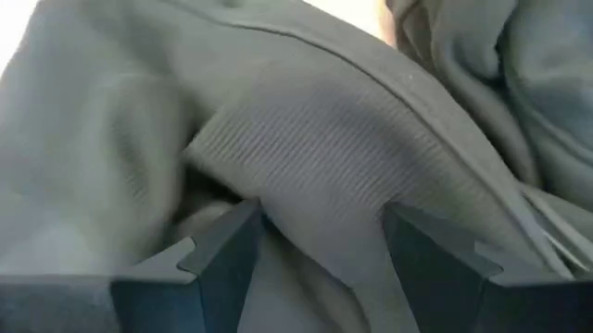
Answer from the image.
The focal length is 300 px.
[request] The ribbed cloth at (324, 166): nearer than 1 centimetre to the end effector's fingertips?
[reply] No
